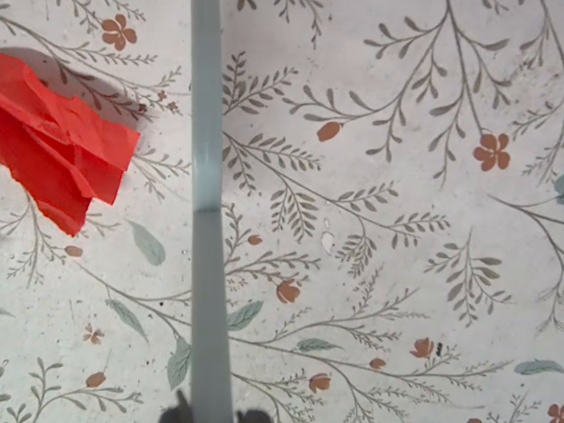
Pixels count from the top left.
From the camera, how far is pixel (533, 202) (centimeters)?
28.1 centimeters
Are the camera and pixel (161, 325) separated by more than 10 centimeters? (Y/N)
Y
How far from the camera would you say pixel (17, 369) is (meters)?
0.272 meters
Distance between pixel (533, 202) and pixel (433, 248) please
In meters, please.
0.052 meters
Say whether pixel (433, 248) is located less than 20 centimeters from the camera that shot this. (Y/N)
N
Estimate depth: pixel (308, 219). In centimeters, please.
26.4 centimeters
